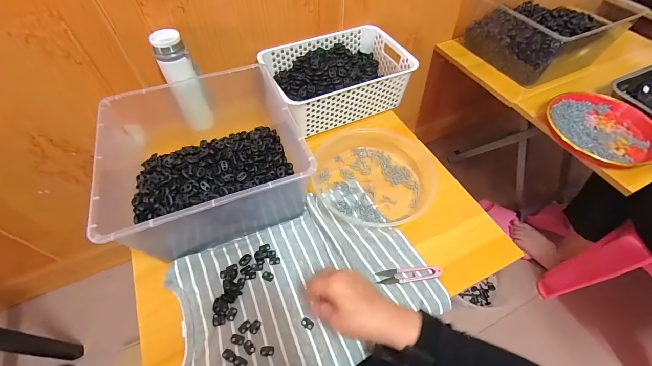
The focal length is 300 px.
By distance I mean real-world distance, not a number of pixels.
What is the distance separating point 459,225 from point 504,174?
0.933 m

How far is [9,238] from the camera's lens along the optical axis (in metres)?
0.744

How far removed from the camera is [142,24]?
0.534m

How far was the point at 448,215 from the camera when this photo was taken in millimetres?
554

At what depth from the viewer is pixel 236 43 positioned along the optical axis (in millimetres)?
637

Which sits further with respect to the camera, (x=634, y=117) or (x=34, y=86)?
(x=634, y=117)

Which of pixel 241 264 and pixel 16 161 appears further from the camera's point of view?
pixel 16 161

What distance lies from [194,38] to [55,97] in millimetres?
286

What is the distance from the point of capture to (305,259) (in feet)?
1.608

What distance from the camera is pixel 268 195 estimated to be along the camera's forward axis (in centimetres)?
54.5

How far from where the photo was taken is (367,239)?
511mm

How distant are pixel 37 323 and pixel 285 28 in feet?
3.699

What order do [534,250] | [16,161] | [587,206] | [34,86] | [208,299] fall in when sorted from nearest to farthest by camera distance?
1. [208,299]
2. [34,86]
3. [16,161]
4. [587,206]
5. [534,250]

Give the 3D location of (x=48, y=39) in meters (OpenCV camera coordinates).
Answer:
(-0.452, -0.235, 0.484)

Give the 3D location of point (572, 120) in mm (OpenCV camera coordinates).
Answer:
(560, -142, 673)

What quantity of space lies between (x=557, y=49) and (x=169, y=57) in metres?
0.850

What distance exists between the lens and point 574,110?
2.296 feet

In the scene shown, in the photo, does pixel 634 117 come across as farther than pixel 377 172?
Yes

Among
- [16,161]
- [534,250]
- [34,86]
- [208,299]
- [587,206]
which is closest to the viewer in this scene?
[208,299]

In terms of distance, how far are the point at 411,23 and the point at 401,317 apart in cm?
76.4

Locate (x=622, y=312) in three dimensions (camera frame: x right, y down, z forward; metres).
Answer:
(0.878, 0.385, 0.880)

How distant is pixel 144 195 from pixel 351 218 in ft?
1.135

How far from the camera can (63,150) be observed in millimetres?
634
